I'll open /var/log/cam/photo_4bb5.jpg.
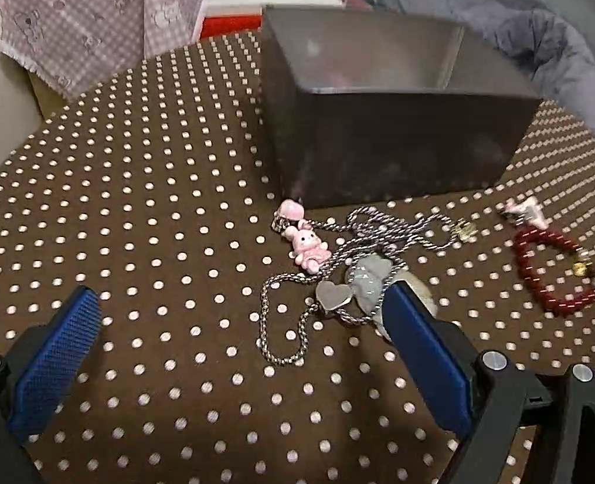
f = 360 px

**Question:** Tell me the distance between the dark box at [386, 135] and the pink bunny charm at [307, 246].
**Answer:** 2.3 inches or so.

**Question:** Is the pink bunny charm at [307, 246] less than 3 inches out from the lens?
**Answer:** no

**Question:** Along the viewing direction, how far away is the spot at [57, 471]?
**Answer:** Close to 3.6 inches.

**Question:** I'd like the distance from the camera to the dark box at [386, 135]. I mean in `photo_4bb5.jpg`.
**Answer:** Around 5.8 inches.

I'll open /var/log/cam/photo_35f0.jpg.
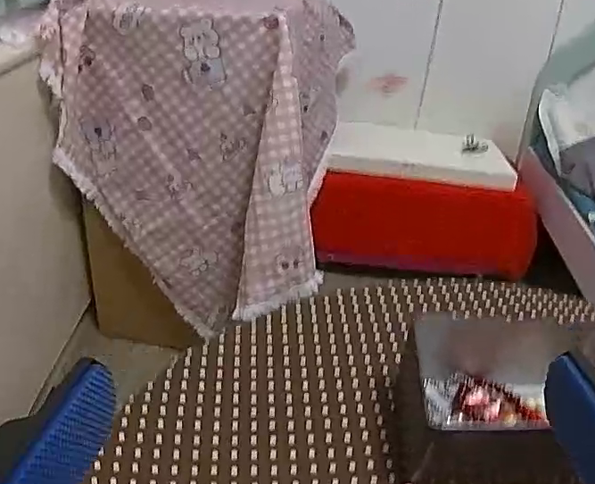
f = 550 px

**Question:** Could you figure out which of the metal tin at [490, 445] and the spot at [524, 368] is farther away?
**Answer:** Looks like the spot at [524, 368].

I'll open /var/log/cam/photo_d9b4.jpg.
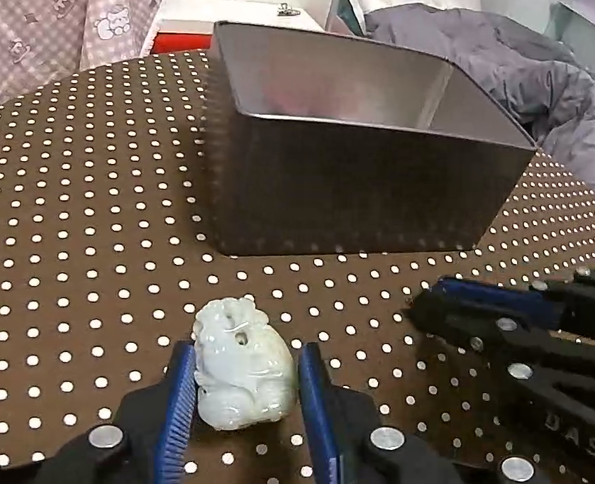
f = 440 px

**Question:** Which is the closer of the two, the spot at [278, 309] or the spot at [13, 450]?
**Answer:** The spot at [13, 450] is nearer.

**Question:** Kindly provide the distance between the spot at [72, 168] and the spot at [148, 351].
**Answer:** It comes to 4.3 inches.

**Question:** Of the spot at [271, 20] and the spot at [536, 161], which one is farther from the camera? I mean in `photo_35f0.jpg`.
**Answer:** The spot at [536, 161] is farther.

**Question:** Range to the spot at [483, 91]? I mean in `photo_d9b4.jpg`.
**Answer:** Close to 8.4 inches.

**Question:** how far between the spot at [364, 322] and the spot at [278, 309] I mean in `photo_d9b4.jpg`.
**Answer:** Somewhere around 1.4 inches.

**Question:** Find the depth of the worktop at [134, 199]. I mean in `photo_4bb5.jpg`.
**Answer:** Maybe 6.6 inches.

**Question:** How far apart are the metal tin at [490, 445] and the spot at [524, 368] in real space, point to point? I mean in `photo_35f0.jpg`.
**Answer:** Looks like 4.4 inches.

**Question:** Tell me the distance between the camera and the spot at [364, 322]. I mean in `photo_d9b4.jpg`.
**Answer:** I'd estimate 6.9 inches.

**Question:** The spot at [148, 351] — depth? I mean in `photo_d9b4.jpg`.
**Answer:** Looks like 5.6 inches.

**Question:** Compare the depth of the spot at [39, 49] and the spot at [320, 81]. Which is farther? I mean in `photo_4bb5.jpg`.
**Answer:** That's the spot at [39, 49].

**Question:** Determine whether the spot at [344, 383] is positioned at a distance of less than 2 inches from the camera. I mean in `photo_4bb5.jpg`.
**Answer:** no

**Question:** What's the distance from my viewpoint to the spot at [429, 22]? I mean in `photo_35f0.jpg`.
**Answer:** Its depth is about 62.5 inches.

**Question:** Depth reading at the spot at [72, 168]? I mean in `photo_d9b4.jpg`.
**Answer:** Somewhere near 7.7 inches.

